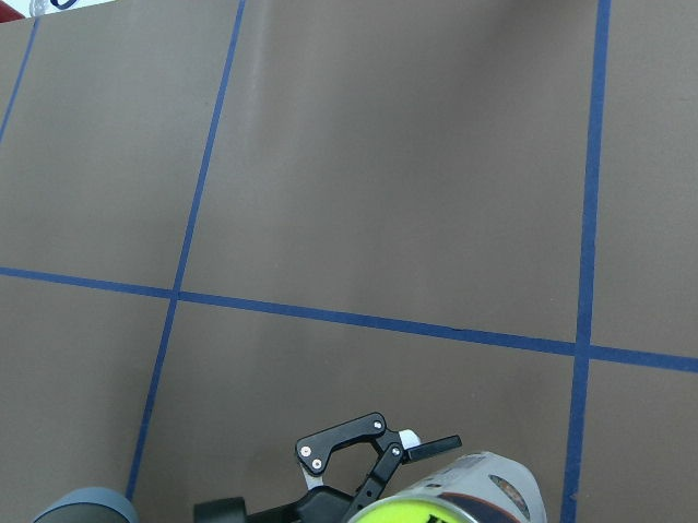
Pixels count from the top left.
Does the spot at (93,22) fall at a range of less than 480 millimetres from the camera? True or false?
False
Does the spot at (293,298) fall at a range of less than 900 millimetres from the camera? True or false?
True
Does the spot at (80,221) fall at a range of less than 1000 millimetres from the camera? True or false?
True
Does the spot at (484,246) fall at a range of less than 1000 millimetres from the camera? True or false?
True
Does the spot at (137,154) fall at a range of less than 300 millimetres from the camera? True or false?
False
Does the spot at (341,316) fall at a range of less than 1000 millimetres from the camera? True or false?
True
